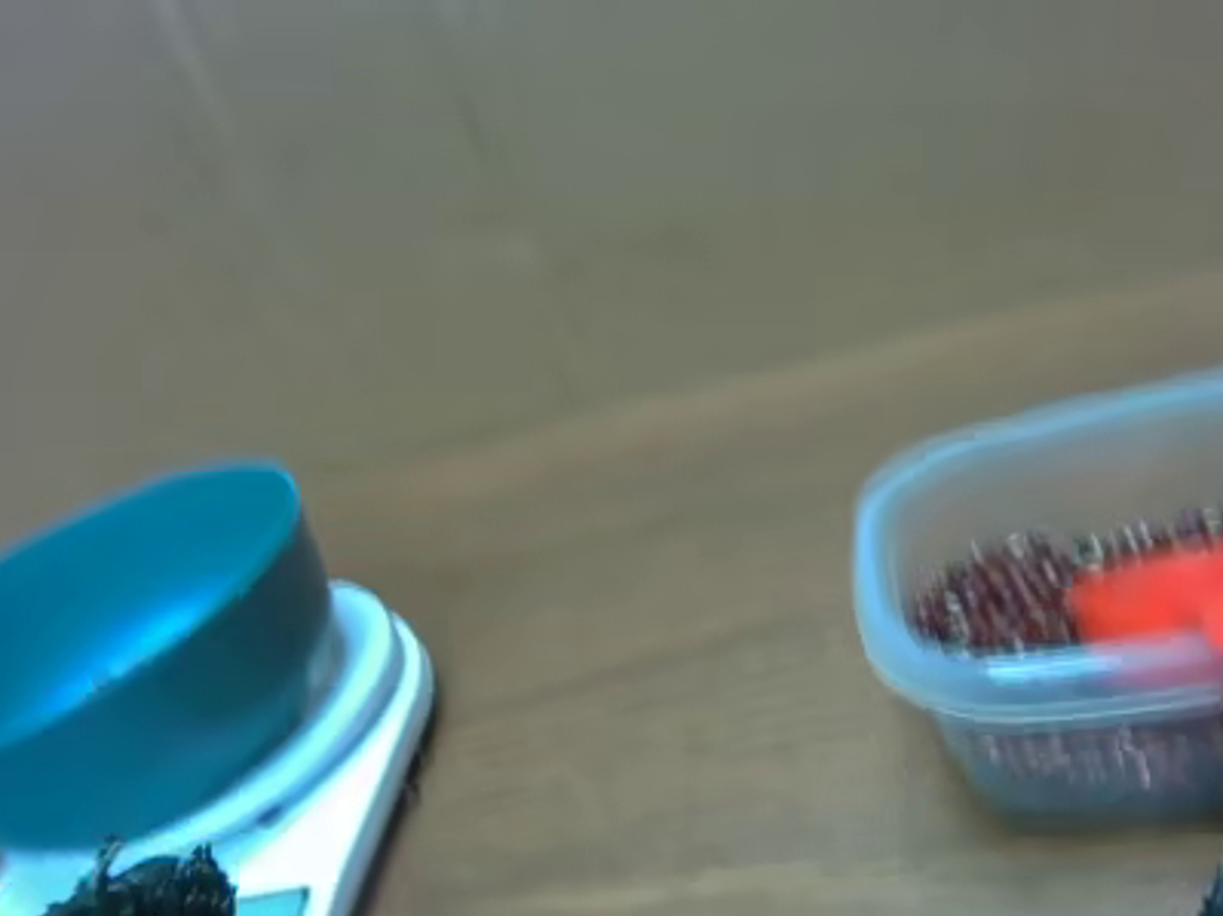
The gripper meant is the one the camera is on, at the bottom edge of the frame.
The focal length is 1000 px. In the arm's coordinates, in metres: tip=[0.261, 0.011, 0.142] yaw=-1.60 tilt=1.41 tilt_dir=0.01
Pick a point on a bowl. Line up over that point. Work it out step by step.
Bowl: pixel (50, 752)
Where the gripper would land: below the image
Gap right in the image ≈ -0.218 m
Gap up in the image ≈ 0.142 m
Image right, in the arm's axes = (cos(yaw), sin(yaw)) = (cos(-1.60), sin(-1.60)) = (-0.029, -1.000)
Image up, in the arm's axes = (-sin(yaw), cos(yaw)) = (1.000, -0.029)
Move = gap right × image right + gap up × image up = -0.218 × (-0.029, -1.000) + 0.142 × (1.000, -0.029) = (0.148, 0.214) m
Goal = tip + move = (0.261, 0.011) + (0.148, 0.214) = (0.409, 0.225) m
Distance to move = √(0.148² + 0.214²) = 0.260 m
Already lined up (within 0.02 m)? 0.260 ≥ 0.02, so no
